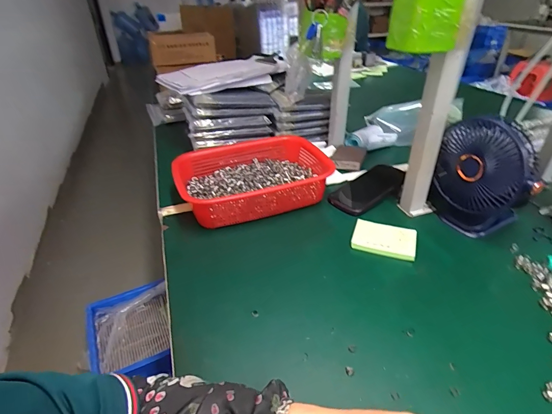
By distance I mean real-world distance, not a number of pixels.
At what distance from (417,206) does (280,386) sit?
1.444ft

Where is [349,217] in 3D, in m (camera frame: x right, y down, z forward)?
(0.134, 0.020, 0.604)

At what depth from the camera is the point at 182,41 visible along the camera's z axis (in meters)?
1.45

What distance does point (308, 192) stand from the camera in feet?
2.02

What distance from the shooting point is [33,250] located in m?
1.75

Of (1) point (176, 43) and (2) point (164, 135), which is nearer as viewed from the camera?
(2) point (164, 135)

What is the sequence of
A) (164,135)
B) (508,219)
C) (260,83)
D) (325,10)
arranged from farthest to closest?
1. (164,135)
2. (260,83)
3. (325,10)
4. (508,219)

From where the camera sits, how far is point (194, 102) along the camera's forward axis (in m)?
0.74

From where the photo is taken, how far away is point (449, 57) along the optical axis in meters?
0.47

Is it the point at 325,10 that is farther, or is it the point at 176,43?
the point at 176,43

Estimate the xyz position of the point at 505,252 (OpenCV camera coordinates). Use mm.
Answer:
(365, 73, 527)

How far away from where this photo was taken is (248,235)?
1.863 ft

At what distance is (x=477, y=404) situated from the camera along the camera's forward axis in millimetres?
339

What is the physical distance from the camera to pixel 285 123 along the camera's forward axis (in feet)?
2.67

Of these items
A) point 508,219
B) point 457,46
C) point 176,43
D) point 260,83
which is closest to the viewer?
point 457,46

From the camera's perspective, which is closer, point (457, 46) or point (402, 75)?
point (457, 46)

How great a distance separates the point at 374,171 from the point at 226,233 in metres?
0.35

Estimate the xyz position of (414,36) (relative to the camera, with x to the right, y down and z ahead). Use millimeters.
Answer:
(173, -213, 415)

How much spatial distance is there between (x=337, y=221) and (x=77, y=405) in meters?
0.45

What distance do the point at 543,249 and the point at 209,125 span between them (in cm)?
68.5

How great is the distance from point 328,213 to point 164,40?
1256 mm

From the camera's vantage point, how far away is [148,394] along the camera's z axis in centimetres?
28.9

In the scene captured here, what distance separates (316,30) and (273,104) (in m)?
0.21
